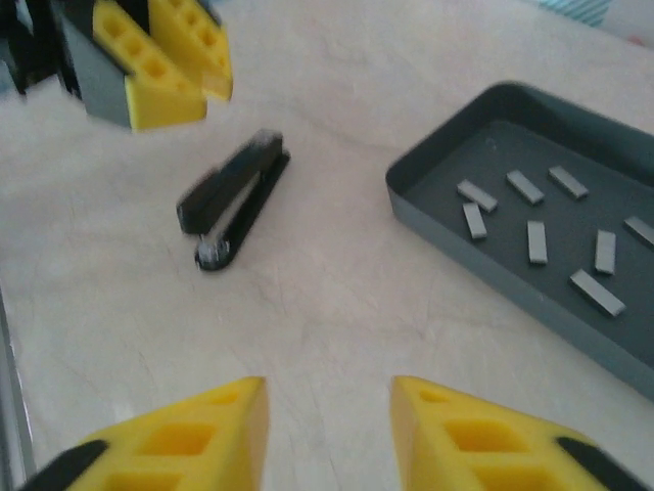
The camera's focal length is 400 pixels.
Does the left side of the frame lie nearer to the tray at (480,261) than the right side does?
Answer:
No
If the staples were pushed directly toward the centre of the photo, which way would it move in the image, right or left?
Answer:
Left
